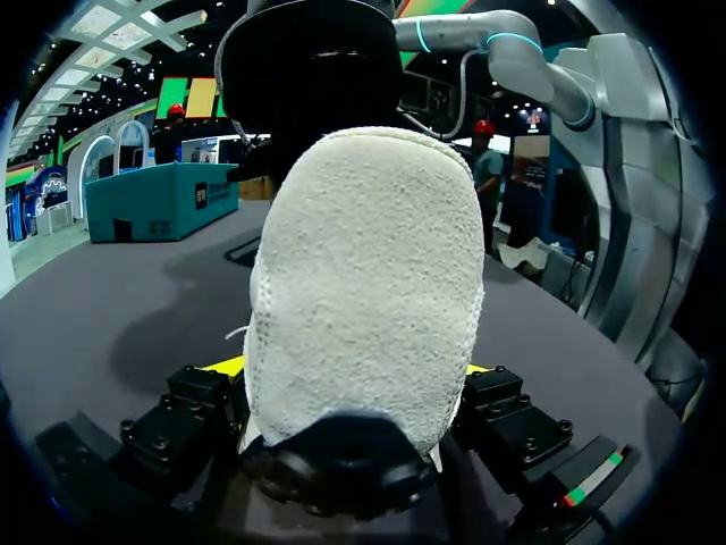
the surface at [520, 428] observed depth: 44 mm
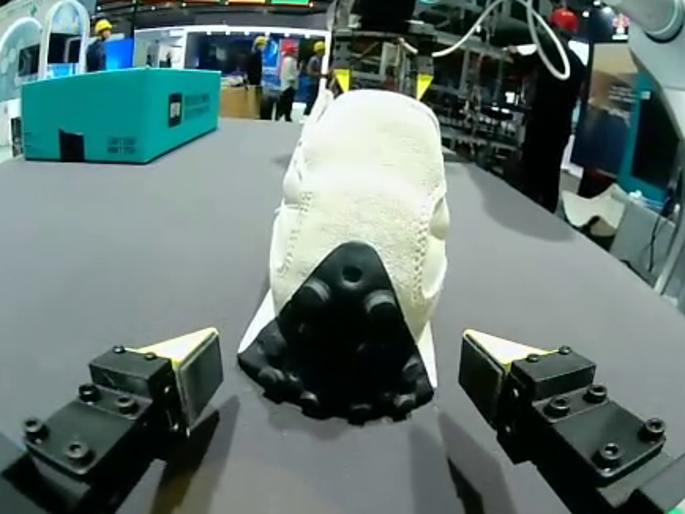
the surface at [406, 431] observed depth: 126 mm
